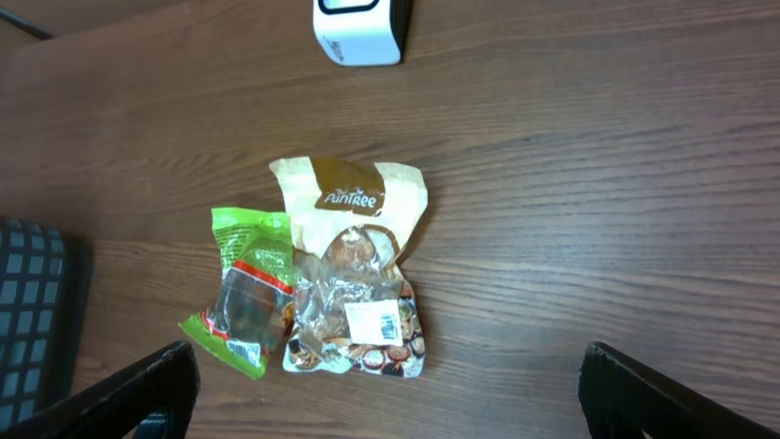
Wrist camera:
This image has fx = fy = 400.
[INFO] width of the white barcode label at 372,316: 4.5 cm
